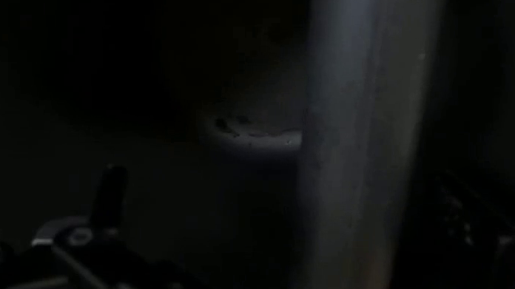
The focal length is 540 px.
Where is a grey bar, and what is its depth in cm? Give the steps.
Position in the image: (370, 83)
Edges: (308, 78), (428, 87)
Size in pixels = √((428 − 308)² + (87 − 78)²) = 120 px
True size ≈ 2.5 cm
Depth = focal length × true size ÷ size in pixels = 540 × 2.5 ÷ 120 = 11.2 cm
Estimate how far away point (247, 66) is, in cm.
25.7
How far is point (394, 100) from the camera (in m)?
0.114
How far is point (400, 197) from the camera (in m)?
0.127
